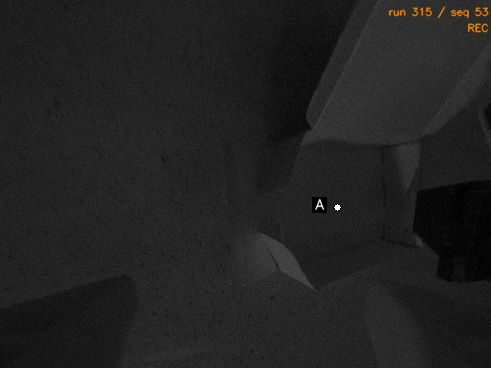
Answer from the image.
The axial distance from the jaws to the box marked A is 6.6 inches.
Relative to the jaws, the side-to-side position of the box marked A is 3.2 inches to the right.
